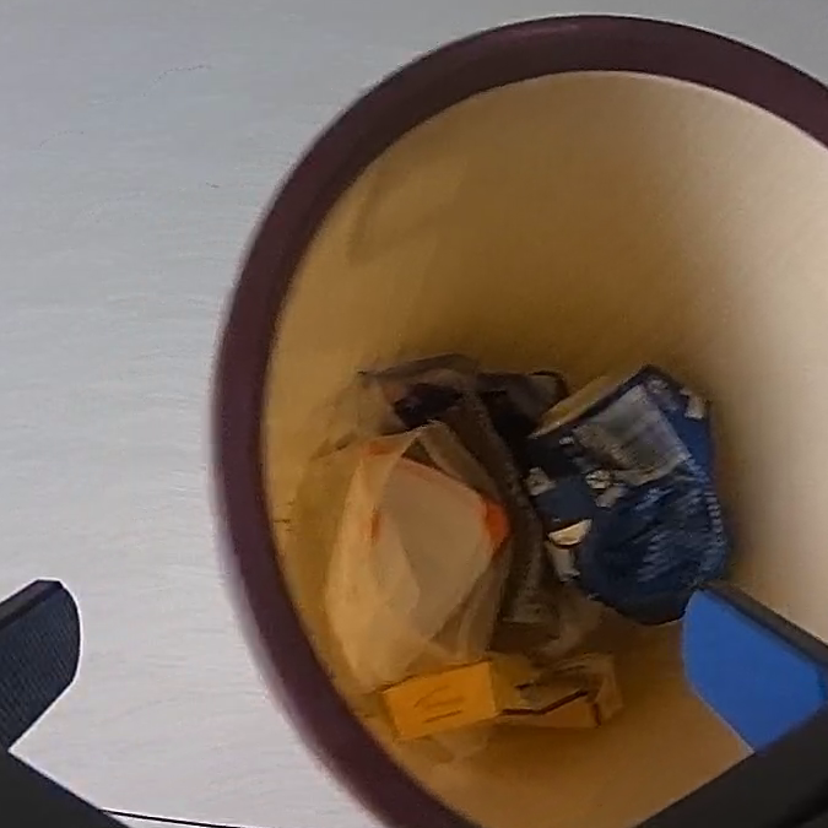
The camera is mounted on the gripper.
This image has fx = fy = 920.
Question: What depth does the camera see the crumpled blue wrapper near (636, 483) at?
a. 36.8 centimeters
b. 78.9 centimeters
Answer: a

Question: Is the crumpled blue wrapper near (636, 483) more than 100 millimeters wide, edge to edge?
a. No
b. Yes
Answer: a

